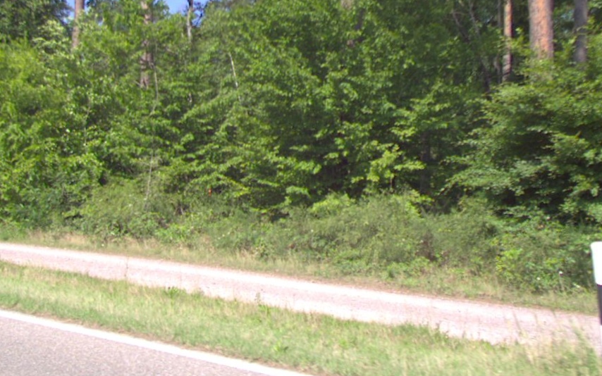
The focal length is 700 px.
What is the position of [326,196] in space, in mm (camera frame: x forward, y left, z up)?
(17789, -597, -193)

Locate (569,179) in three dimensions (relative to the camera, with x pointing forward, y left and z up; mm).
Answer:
(14082, -4977, 175)

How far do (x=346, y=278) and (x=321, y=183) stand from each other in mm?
4889

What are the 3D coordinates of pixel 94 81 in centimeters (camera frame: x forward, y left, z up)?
(2163, 658, 331)

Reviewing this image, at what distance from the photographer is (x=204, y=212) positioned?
19.4 m

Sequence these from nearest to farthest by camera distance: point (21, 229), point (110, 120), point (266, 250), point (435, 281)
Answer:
point (435, 281) → point (266, 250) → point (21, 229) → point (110, 120)

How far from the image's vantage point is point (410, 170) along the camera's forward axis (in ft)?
57.2

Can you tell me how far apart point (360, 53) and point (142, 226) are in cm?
695

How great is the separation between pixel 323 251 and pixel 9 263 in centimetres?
671

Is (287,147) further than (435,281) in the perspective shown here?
Yes

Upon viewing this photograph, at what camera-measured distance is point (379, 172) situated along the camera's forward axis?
16.1 m

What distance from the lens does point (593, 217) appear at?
537 inches

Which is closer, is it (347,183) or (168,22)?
(347,183)

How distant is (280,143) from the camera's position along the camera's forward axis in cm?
1704

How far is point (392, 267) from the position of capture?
1365 centimetres

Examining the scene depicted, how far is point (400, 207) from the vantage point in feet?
53.6

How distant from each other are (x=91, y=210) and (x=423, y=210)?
906 cm

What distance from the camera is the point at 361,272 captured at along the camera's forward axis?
43.4 feet

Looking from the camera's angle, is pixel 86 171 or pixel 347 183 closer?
pixel 347 183

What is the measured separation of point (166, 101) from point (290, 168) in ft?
18.6

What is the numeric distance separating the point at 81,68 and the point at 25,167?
3.94 meters

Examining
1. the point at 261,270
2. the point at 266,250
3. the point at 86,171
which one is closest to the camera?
the point at 261,270

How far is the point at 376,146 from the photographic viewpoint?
17.0m
